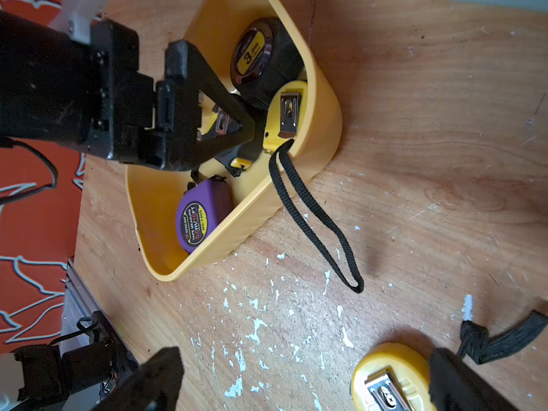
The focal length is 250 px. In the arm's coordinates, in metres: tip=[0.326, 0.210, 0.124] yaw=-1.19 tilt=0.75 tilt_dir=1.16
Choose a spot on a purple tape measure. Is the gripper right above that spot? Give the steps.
Purple tape measure: at (199, 218)
Spot straight below the gripper: (391, 299)
Error right in the picture: about -0.185 m
Error up in the picture: about 0.058 m
Picture right, in the arm's axes = (cos(yaw), sin(yaw)) = (cos(-1.19), sin(-1.19)) = (0.372, -0.928)
Picture up, in the arm's axes = (-sin(yaw), cos(yaw)) = (0.928, 0.372)
Move = error right * picture right + error up * picture up = -0.185 * (0.372, -0.928) + 0.058 * (0.928, 0.372) = (-0.015, 0.193) m
Goal = tip + move = (0.326, 0.210) + (-0.015, 0.193) = (0.311, 0.403) m
Distance to move = sqrt((-0.015)^2 + 0.193^2) = 0.194 m
Lined up (within 0.02 m)? 0.194 >= 0.02, so no
